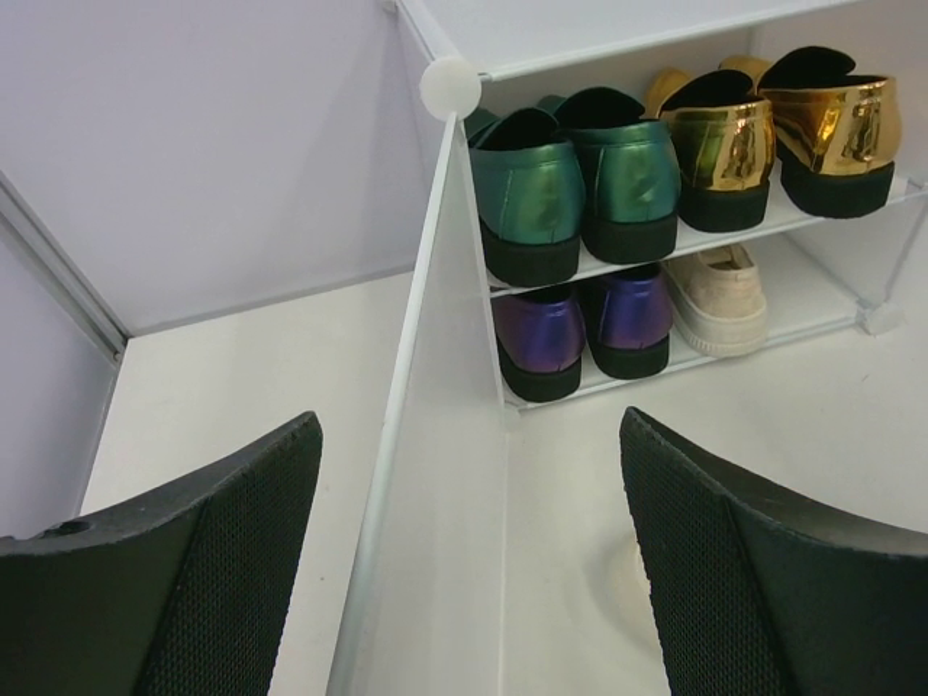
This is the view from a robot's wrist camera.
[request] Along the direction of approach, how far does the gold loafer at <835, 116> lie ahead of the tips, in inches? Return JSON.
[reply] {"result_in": 13.1}
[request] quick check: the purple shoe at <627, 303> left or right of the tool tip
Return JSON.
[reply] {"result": "right"}
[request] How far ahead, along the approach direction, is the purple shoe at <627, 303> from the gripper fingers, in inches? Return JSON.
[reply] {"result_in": 10.8}
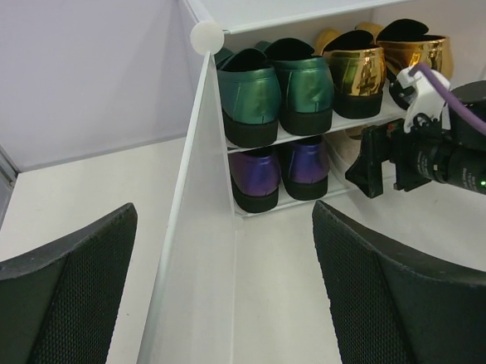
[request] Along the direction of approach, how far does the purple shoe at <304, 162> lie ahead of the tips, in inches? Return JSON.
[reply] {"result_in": 10.2}
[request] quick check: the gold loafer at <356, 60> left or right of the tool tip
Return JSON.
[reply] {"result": "right"}
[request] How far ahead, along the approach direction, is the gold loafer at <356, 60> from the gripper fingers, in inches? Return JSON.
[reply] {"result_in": 12.8}
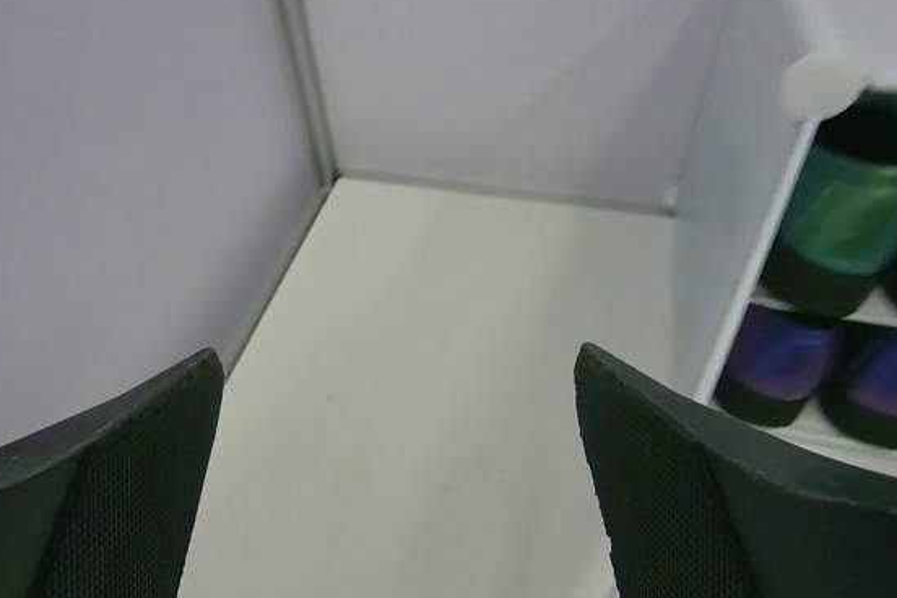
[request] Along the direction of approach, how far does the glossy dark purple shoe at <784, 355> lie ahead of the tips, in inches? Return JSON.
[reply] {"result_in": 7.0}
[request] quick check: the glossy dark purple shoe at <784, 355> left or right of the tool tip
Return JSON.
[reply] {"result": "right"}
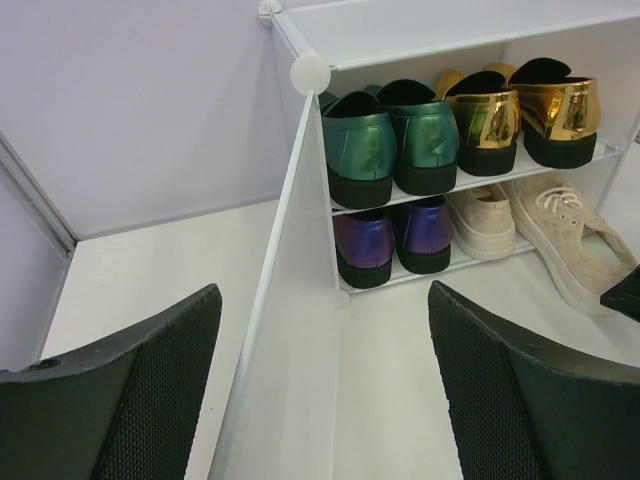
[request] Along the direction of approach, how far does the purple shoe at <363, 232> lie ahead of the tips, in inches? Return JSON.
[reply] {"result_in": 9.9}
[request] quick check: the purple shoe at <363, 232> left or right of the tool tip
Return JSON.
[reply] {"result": "right"}
